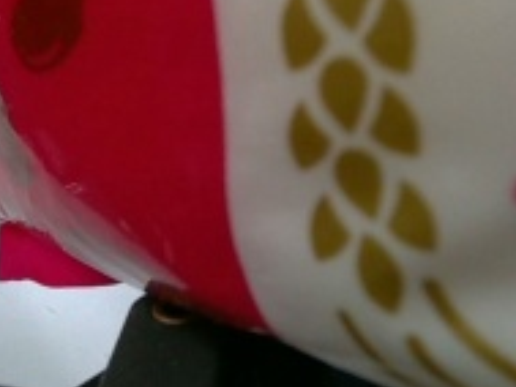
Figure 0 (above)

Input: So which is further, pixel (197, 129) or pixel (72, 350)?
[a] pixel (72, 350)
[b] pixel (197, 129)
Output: [a] pixel (72, 350)
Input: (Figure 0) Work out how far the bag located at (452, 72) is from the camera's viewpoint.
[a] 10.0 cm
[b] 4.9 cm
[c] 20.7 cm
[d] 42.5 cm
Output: [b] 4.9 cm
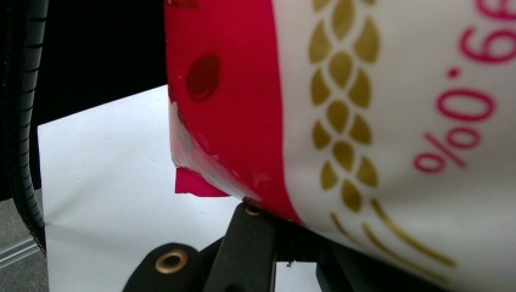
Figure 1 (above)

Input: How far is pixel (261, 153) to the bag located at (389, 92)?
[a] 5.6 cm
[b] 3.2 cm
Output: [b] 3.2 cm
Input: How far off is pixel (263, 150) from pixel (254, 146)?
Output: 0.3 cm
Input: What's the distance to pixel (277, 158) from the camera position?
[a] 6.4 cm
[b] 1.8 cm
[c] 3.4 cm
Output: [a] 6.4 cm
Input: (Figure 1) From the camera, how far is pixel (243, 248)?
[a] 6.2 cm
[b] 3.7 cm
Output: [a] 6.2 cm
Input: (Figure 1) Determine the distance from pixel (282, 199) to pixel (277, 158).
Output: 1.1 cm
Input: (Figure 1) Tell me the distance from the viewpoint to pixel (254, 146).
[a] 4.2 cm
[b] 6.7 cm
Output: [b] 6.7 cm
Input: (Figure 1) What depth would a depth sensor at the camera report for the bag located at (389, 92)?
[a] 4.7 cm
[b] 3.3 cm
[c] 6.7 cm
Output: [a] 4.7 cm
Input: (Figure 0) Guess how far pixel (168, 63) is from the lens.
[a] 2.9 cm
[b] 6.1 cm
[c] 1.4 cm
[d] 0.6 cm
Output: [b] 6.1 cm
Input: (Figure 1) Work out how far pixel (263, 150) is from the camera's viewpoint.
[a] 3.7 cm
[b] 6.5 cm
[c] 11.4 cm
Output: [b] 6.5 cm
